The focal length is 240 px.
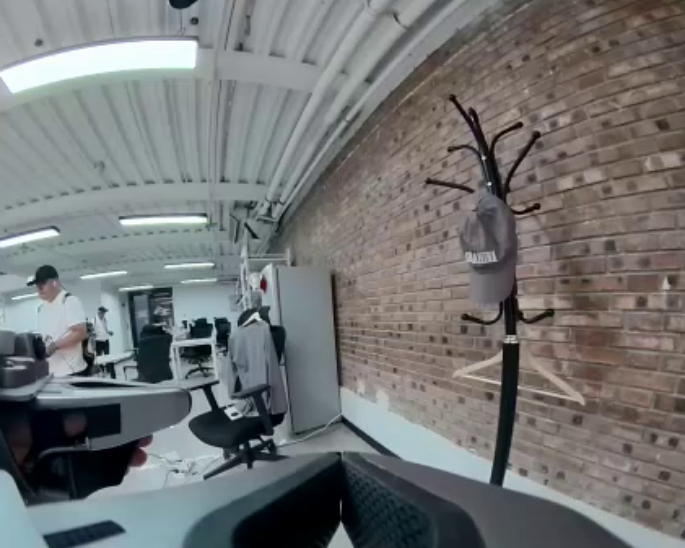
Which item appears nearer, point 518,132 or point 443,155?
point 518,132

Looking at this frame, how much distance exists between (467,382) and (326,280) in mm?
1568

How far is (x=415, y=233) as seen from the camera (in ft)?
4.768

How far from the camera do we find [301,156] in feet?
8.130

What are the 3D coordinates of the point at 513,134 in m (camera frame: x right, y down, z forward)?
(0.715, -0.633, 0.907)

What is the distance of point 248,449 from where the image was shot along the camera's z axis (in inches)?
54.88

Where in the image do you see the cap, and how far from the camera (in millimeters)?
(487, 251), 566 millimeters

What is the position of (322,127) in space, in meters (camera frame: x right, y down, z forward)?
(-0.157, -1.214, 1.963)

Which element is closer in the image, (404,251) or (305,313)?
(404,251)

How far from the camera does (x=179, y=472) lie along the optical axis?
4.145ft

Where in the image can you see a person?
[65, 332]

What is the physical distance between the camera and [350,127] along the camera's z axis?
2.072 meters

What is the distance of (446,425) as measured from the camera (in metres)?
1.126

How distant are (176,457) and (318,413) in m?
1.341

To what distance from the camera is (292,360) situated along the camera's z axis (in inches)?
79.61

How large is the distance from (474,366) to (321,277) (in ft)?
5.579

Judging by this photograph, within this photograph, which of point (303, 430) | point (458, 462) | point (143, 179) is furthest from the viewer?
point (143, 179)

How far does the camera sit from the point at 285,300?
2.101 metres

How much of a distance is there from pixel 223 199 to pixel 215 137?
1.201 meters
